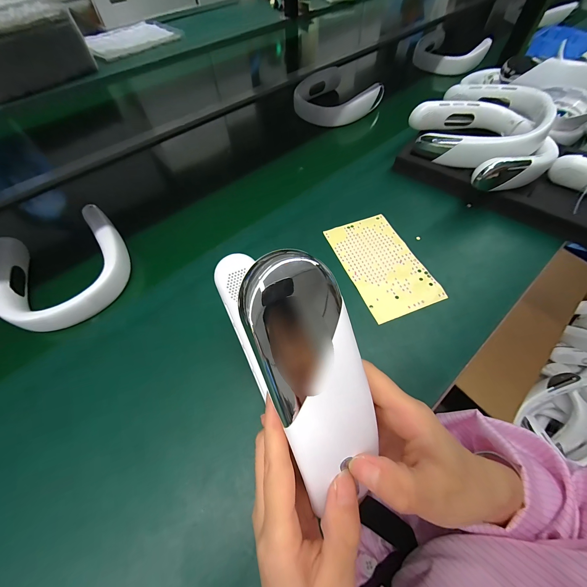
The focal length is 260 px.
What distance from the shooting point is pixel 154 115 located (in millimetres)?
1341

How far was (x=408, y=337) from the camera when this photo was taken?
35.8cm

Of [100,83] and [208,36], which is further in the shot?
[208,36]

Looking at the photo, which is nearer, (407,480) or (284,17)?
(407,480)

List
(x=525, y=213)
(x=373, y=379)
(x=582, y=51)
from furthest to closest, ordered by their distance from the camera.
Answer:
(x=582, y=51) > (x=525, y=213) > (x=373, y=379)

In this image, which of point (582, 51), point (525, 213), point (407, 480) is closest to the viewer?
point (407, 480)

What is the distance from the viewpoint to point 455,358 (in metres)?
0.34

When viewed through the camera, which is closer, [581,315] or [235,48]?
[581,315]

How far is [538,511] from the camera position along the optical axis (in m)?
0.20

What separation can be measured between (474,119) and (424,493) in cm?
67.6

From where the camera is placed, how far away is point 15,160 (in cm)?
102.6

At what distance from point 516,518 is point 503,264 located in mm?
343

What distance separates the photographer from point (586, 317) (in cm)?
79.6

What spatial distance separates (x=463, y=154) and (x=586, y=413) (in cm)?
67.6

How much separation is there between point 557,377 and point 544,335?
4.15 inches

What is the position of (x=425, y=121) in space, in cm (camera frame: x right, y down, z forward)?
(26.4, -34.4, 52.4)

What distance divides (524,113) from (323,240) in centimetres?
45.4

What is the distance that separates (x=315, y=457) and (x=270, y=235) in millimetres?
375

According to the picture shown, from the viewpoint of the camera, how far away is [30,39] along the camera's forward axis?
2.458ft

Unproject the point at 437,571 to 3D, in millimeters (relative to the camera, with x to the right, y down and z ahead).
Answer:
(114, 219, 207)

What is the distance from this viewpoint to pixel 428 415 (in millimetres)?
149

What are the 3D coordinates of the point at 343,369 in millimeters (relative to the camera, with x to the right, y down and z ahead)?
(26, 39, 136)

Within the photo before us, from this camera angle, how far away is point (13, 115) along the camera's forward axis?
82.2 cm
